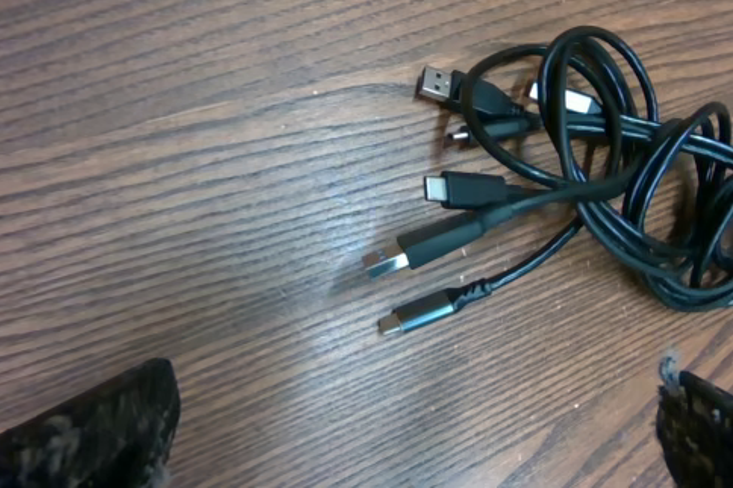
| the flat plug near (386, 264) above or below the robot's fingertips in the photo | above |
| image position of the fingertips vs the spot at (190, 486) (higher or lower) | higher |
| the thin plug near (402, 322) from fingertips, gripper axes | left: 0.8 centimeters, down: 4.4 centimeters, forward: 7.6 centimeters |
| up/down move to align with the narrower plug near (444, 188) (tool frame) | up: 1.2 centimeters |
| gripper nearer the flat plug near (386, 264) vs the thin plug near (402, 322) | the flat plug |
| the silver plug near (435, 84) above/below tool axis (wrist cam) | up: 3.1 centimeters |
